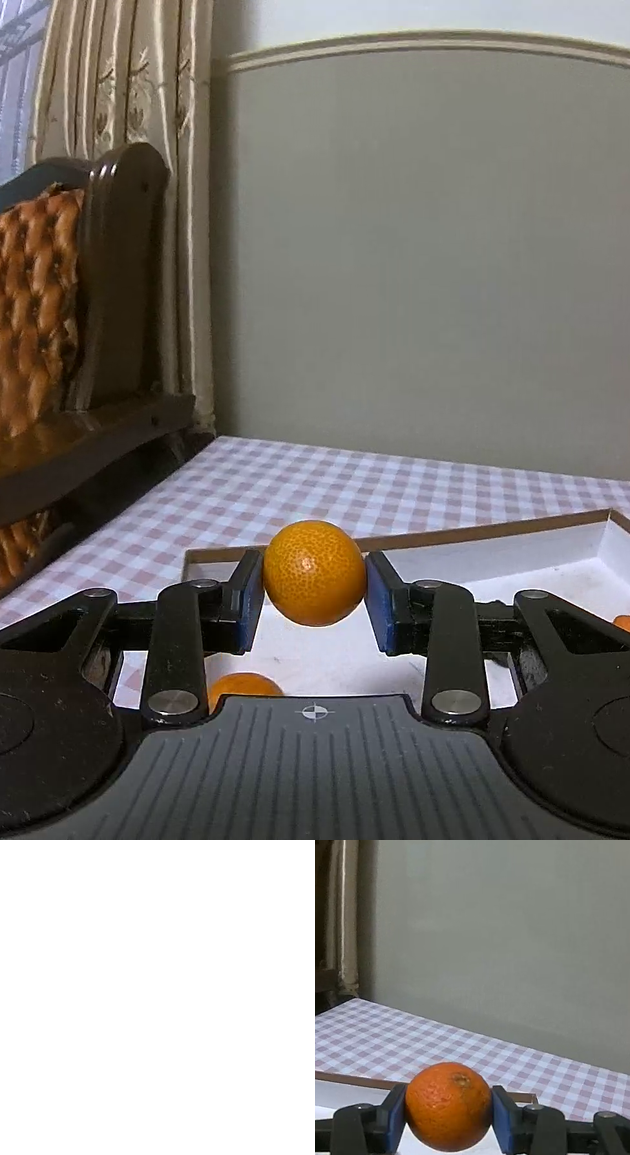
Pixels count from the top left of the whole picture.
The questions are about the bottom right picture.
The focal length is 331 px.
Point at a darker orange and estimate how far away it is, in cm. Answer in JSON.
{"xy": [449, 1105], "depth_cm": 11.9}
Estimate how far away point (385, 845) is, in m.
0.609
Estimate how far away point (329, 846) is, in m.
0.602
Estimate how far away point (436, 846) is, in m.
0.551
